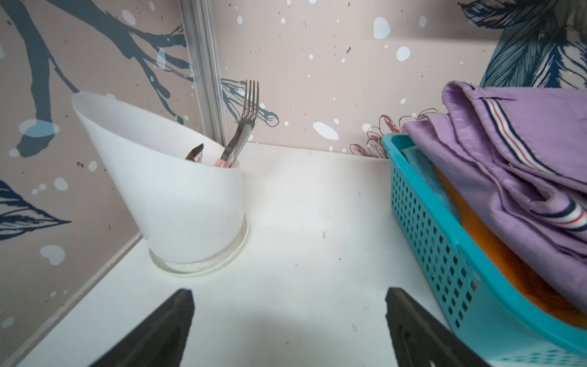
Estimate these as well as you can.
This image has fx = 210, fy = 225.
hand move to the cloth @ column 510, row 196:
Right: 17.3 centimetres, up: 0.4 centimetres and forward: 7.6 centimetres.
